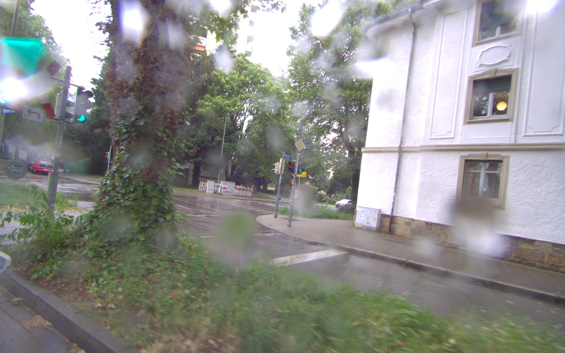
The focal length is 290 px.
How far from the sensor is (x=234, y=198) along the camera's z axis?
31.5m

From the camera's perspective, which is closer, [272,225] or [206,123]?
[272,225]

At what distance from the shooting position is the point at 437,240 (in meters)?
11.5

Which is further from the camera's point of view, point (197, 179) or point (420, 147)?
point (197, 179)

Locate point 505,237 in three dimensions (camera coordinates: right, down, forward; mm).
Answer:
(7597, 1755, 9928)

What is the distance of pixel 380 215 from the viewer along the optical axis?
13495 millimetres

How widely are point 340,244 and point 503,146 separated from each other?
670 cm

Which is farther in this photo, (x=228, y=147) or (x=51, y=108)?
(x=228, y=147)

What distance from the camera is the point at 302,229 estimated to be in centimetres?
1231

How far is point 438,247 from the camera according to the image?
36.2 feet

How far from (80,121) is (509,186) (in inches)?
513

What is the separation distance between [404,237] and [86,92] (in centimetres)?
1228

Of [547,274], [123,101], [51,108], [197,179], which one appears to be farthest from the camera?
[197,179]

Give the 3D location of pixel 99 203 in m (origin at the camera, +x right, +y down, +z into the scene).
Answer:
(-7.39, 0.74, 11.64)

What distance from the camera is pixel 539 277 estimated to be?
7939 millimetres

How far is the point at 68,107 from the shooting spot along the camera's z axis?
6.49 m

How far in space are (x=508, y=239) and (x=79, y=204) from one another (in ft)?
47.0

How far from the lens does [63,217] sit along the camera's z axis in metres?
7.71

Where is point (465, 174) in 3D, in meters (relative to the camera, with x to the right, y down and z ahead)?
(7.01, -0.37, 11.19)

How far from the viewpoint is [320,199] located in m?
53.4

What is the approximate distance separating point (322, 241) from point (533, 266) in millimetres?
6718

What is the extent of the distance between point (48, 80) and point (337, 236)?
9547 mm

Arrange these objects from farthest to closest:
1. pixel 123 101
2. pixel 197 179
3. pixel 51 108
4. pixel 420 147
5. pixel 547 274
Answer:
pixel 197 179
pixel 123 101
pixel 420 147
pixel 547 274
pixel 51 108
